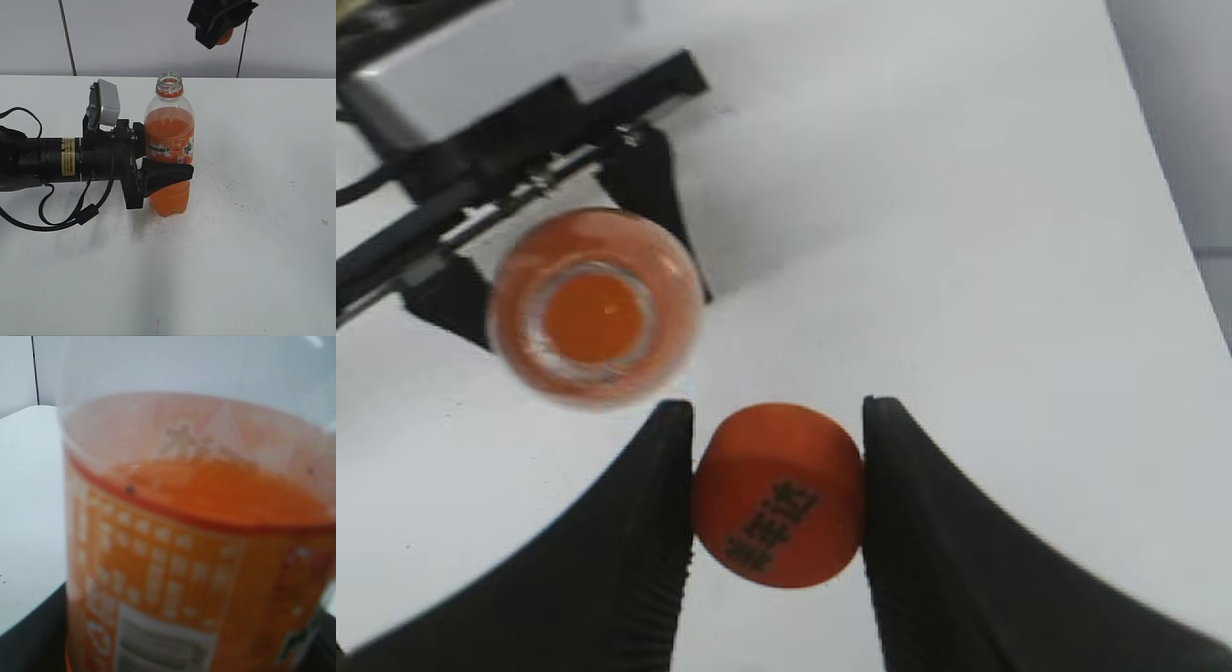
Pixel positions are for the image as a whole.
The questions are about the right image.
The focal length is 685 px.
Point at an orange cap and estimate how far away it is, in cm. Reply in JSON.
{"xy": [781, 492], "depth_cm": 10.5}
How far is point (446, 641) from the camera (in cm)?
5.9
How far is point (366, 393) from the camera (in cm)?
34.2
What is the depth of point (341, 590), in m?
0.34
